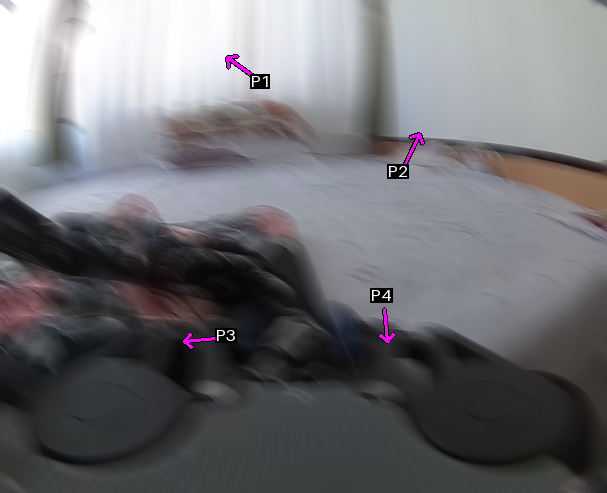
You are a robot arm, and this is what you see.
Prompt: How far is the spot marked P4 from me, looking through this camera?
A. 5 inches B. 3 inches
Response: B. 3 inches

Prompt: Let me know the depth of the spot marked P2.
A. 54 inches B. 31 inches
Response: A. 54 inches

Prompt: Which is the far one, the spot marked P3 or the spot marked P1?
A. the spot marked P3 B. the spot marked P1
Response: B. the spot marked P1

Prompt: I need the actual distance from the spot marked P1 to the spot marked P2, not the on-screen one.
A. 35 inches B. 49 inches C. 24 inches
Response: B. 49 inches

